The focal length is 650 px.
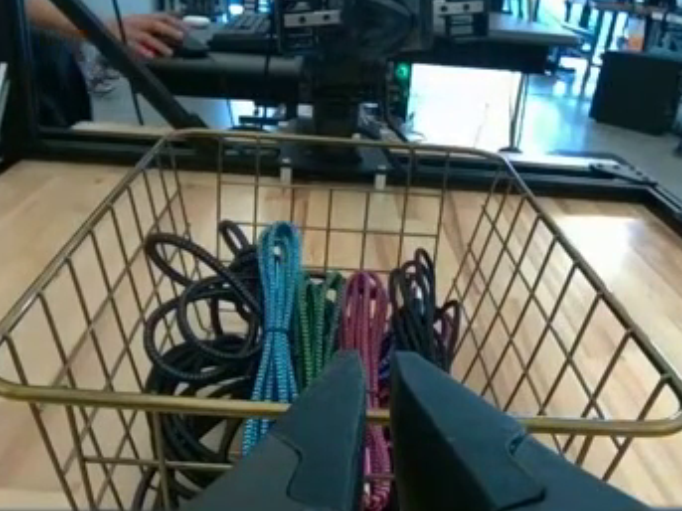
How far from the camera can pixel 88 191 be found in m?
0.661

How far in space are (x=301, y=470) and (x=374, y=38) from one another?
501 mm

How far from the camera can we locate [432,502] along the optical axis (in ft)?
0.280

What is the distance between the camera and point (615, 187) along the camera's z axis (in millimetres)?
775

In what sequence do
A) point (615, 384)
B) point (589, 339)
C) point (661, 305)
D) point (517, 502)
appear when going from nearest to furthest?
point (517, 502), point (615, 384), point (589, 339), point (661, 305)

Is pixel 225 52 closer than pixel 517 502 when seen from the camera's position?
No

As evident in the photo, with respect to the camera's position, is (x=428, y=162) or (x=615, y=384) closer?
(x=615, y=384)

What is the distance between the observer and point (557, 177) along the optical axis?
79.0 cm

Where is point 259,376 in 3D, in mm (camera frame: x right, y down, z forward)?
(-36, 54, 287)

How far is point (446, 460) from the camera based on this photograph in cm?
7.7

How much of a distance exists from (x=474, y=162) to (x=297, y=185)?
0.851 feet

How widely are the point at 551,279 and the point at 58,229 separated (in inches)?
17.03

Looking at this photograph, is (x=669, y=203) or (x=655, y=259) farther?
(x=669, y=203)

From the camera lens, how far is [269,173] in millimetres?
751

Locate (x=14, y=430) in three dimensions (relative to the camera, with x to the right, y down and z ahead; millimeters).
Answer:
(-174, 93, 338)

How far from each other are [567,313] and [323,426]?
46.9 centimetres

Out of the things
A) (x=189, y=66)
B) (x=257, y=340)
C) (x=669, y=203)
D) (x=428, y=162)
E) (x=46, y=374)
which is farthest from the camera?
(x=189, y=66)

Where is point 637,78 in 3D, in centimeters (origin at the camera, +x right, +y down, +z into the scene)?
(230.1, -137.6, 514.9)

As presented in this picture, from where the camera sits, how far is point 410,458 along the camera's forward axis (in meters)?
0.093

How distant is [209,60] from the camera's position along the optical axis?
1055 millimetres

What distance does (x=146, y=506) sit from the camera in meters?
0.296

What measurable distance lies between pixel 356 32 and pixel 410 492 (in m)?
0.483

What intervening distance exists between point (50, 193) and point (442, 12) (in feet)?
1.362
